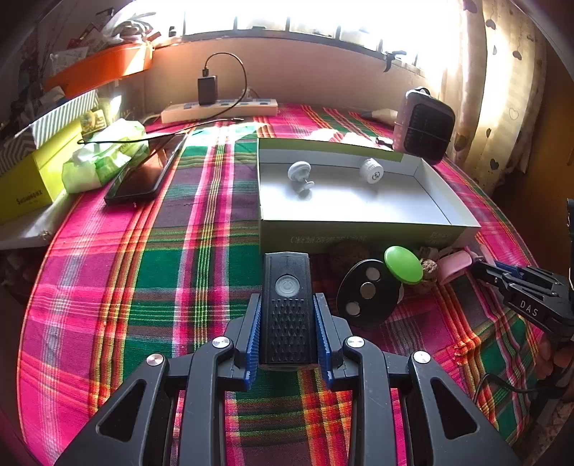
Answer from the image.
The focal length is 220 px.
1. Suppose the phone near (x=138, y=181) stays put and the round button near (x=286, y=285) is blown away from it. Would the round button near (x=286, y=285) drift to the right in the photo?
Yes.
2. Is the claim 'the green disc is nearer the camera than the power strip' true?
Yes.
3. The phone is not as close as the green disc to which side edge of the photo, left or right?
Right.
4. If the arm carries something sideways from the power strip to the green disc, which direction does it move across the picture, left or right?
Right.
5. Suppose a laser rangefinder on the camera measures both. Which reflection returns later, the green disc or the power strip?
The power strip.
